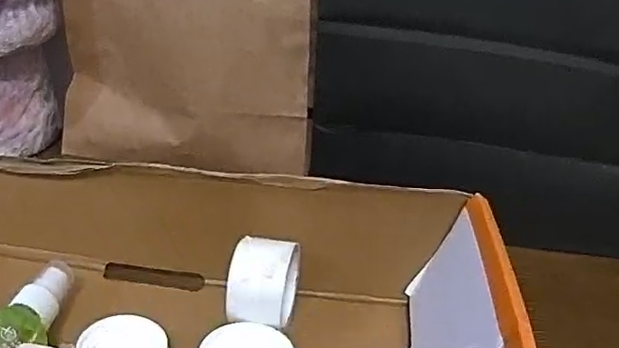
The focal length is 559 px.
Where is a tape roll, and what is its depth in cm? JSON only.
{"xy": [261, 278], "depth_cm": 24.1}
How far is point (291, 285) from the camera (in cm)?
26.1
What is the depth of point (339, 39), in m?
0.307
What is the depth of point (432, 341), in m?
0.229
